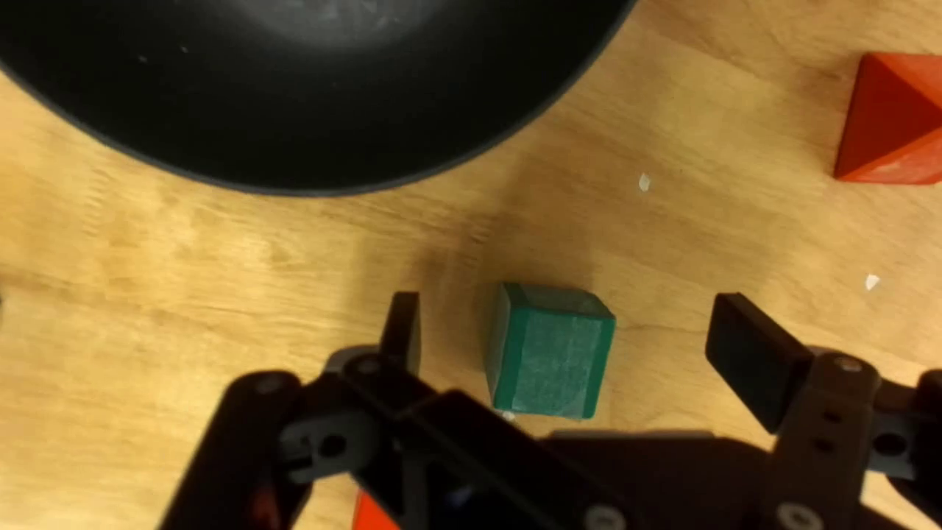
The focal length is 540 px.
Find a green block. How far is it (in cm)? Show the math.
Position in the image: (556, 361)
Endpoints: (534, 415), (562, 286)
Size in the image = sqrt((562 - 534)**2 + (415 - 286)**2) = 132 px
True size ~ 4.8 cm
Distance from the camera = focal length * true size / size in the image = 540 * 4.8 / 132 = 19.6 cm
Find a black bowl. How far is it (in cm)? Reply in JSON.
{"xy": [309, 139], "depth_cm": 15.1}
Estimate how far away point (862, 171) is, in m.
0.192
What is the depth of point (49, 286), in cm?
19.4
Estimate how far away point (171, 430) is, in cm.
21.3
